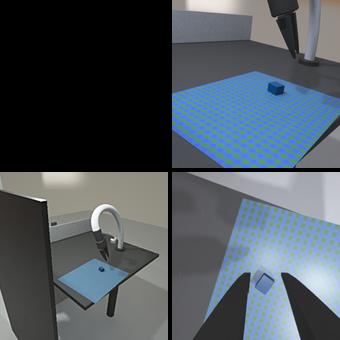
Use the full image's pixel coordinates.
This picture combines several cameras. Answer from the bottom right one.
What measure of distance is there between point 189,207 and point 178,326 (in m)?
0.305

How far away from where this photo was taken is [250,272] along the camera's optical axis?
0.803 ft

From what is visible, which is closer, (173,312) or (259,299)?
(259,299)

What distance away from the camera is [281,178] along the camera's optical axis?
106.2 centimetres

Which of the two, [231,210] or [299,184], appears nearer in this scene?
[231,210]

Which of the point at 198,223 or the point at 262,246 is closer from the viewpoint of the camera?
the point at 262,246

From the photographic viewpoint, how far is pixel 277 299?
9.36 inches

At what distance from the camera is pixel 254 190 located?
3.605ft

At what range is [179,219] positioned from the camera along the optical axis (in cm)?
26.8

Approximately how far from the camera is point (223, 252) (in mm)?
254

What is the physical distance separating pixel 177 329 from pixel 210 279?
0.536 feet

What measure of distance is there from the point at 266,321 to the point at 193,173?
1609 mm

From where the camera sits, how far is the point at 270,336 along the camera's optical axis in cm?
24.1

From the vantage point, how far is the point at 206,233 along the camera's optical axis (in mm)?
259

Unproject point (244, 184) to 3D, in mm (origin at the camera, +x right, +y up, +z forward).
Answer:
(-118, 750, 1112)

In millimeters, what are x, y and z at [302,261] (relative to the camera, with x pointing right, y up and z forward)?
(101, -12, 229)

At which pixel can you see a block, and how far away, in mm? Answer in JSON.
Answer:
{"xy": [264, 283], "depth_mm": 216}

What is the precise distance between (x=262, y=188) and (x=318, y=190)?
54.3 cm
